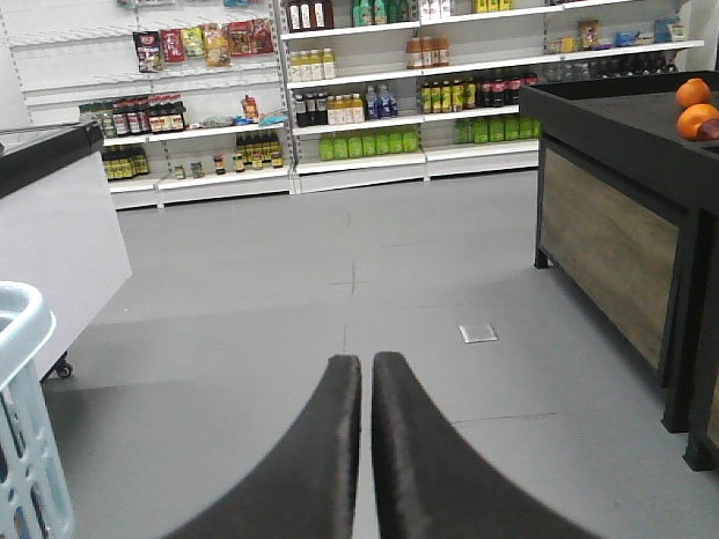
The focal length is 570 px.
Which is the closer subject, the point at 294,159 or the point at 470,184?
the point at 470,184

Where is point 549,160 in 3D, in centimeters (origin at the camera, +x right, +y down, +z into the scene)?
(71.9, -41.6, 217.4)

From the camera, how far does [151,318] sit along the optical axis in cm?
237.8

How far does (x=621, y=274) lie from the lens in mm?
1665

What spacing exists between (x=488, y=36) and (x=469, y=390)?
3.074m

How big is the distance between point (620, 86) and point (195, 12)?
2.908 meters

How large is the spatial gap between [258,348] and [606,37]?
11.243 ft

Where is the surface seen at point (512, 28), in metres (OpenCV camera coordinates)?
(1.062, -1.684, 3.974)

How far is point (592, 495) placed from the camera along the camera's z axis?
4.317 feet

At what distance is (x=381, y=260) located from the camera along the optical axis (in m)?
2.728

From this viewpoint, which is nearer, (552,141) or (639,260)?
(639,260)

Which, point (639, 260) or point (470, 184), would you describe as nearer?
point (639, 260)

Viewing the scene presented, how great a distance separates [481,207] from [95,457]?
2411 mm

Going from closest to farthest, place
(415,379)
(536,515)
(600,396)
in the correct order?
(536,515) → (415,379) → (600,396)

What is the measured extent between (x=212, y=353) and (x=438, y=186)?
221.6 centimetres

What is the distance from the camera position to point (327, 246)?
9.764 feet

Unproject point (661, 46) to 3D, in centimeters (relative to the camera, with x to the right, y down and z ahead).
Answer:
(195.6, -144.7, 370.5)

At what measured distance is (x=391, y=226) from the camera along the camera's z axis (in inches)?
125.45

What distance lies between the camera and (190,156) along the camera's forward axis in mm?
4186

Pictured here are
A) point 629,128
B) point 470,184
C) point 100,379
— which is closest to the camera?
point 629,128

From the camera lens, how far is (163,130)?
12.867 ft

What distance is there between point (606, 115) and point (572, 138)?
0.201m

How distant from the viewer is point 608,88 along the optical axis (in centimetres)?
222.2
